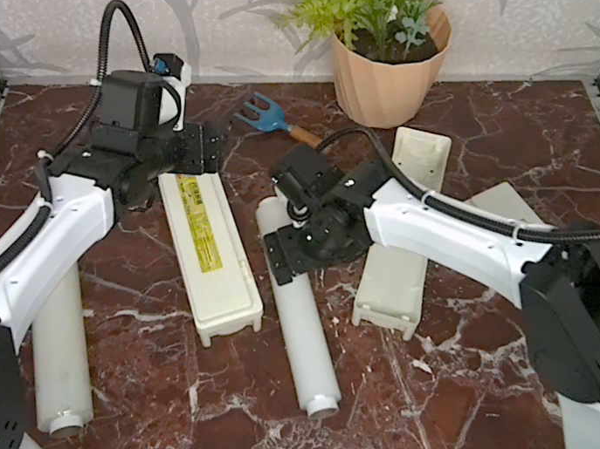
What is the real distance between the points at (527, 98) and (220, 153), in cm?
68.8
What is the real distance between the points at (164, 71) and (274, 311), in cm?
38.0
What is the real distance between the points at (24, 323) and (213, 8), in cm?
76.4
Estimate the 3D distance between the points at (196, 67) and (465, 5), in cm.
51.5
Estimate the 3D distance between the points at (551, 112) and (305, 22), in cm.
49.8
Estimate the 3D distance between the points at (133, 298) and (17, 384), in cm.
48.3
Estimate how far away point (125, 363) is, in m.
0.886
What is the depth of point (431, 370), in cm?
88.3
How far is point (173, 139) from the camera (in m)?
0.777
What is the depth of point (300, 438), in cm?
82.5
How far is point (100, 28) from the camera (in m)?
0.673
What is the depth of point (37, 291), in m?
0.515
